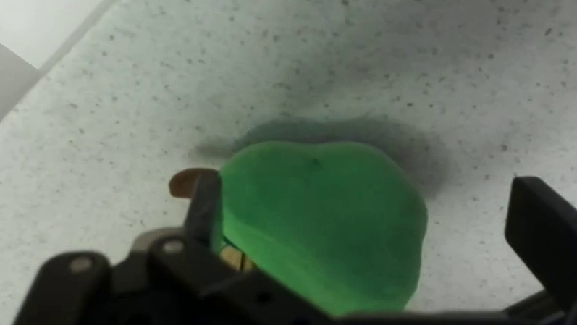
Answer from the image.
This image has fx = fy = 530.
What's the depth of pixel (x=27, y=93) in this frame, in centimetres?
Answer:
Its depth is about 20.5 cm.
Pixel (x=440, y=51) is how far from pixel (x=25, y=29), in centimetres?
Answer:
Around 29.5 cm.
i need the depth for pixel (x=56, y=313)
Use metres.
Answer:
The camera is 0.094 m from pixel (x=56, y=313).
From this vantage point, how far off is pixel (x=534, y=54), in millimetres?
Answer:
194 mm, roughly.
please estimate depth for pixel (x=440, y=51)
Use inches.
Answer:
Depth: 7.6 in.
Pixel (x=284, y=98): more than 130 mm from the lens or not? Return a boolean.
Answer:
true
